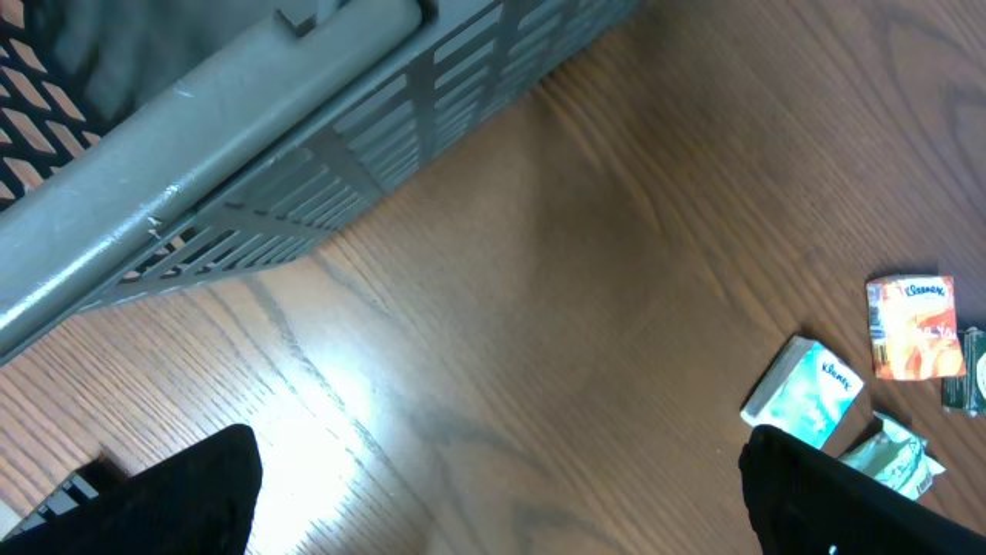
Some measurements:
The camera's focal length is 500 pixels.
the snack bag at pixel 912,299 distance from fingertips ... 39.6cm
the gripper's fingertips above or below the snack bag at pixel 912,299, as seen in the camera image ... below
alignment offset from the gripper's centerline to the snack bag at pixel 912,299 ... right 29.8cm, then down 9.7cm
